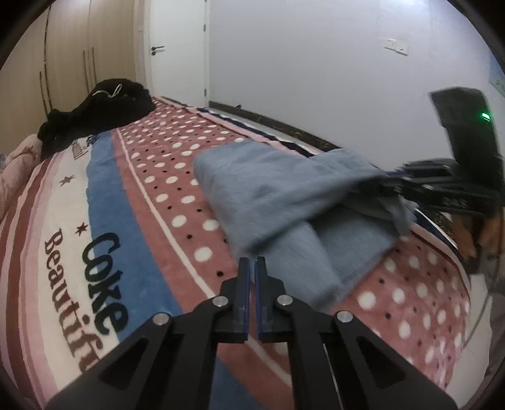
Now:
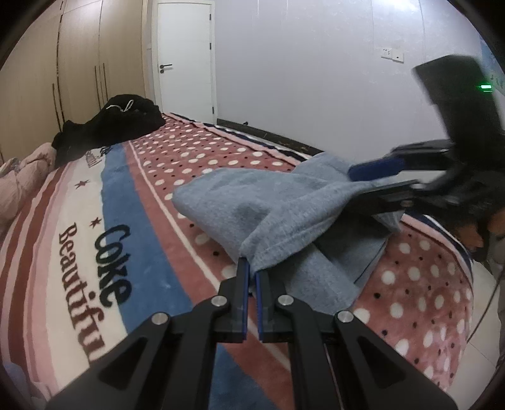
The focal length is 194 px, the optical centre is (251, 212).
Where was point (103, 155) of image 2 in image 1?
[89, 145]
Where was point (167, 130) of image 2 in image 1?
[158, 115]
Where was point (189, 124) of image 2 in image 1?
[181, 109]
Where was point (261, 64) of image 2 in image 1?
[257, 47]
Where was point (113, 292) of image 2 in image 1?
[108, 318]
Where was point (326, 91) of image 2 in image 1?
[324, 77]
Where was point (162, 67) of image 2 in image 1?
[153, 49]
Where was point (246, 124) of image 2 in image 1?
[239, 107]
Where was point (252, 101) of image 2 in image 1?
[247, 84]
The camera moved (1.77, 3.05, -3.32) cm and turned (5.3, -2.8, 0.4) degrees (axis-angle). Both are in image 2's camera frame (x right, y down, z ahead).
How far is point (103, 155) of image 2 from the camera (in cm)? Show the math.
Same point in image 1: (89, 145)
Lens distortion: too large to triangulate
Estimated depth ≈ 53.1 cm
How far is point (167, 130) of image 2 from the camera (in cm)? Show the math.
Same point in image 1: (158, 115)
Lens distortion: too large to triangulate
Estimated depth ≈ 64.7 cm
